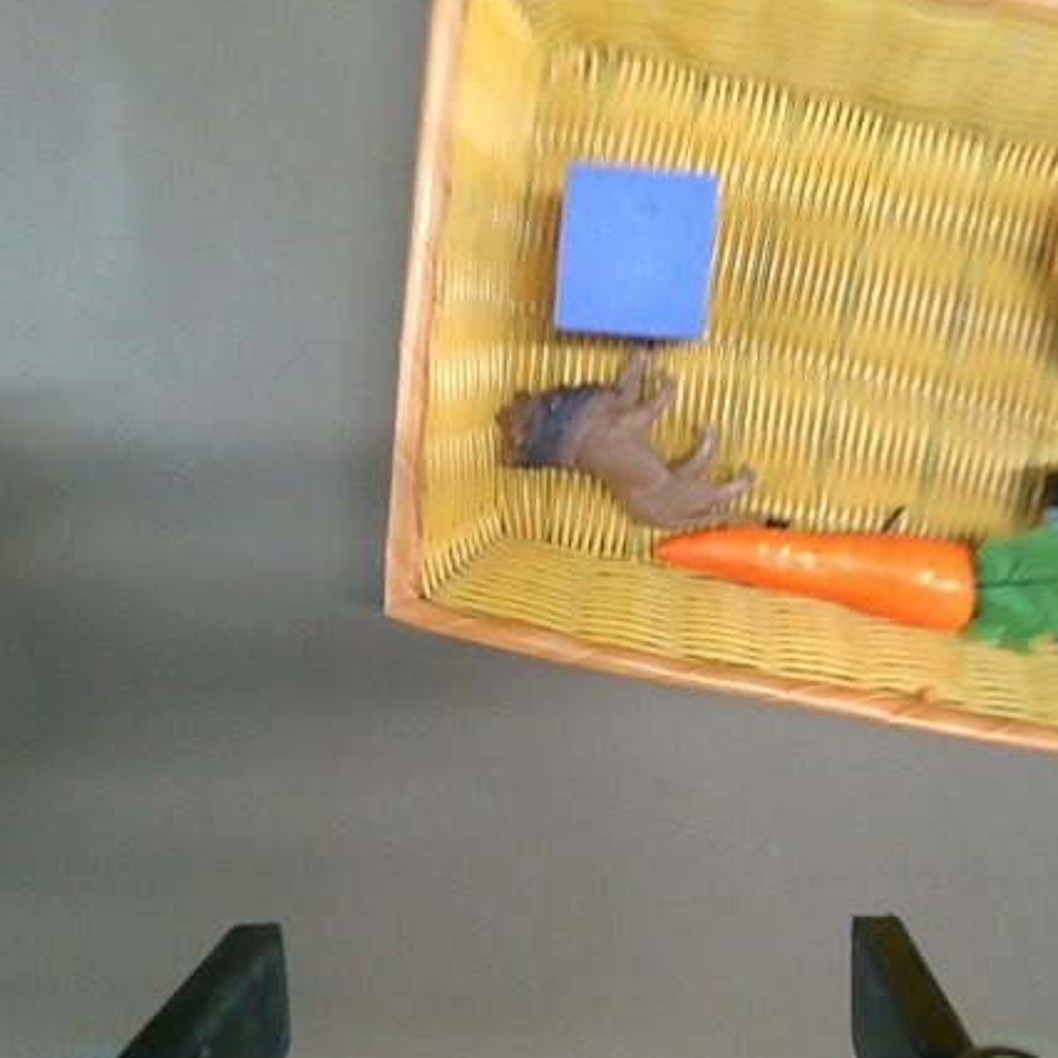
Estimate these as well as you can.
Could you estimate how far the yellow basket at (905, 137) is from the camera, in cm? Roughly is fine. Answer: That's 42 cm.
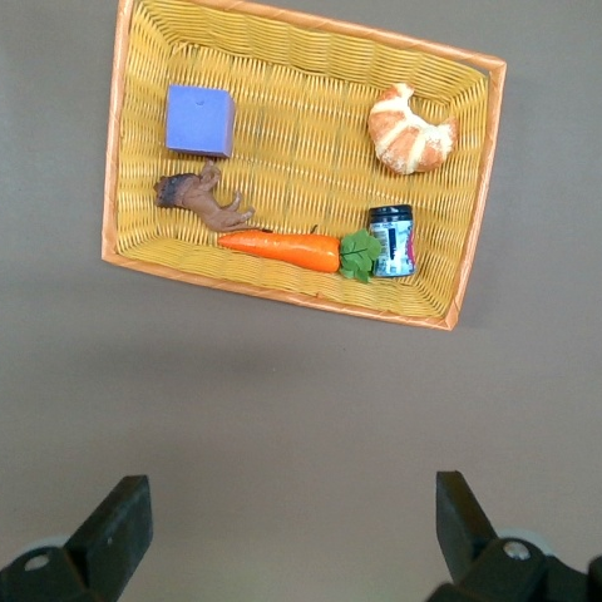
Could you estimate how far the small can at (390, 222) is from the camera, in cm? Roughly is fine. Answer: That's 53 cm.
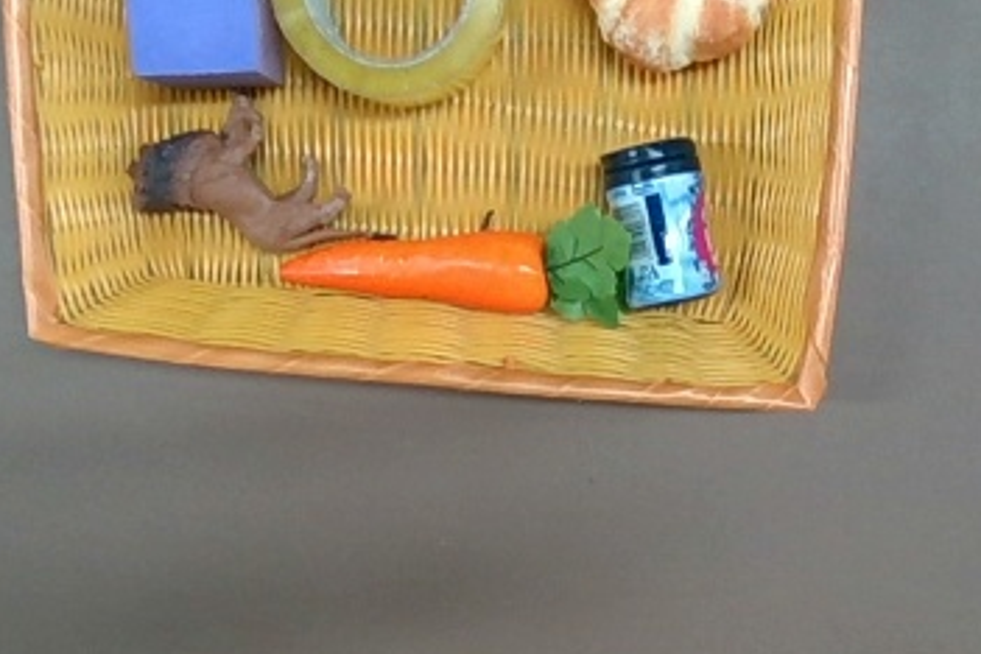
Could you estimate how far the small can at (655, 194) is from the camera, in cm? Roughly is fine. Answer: That's 53 cm.
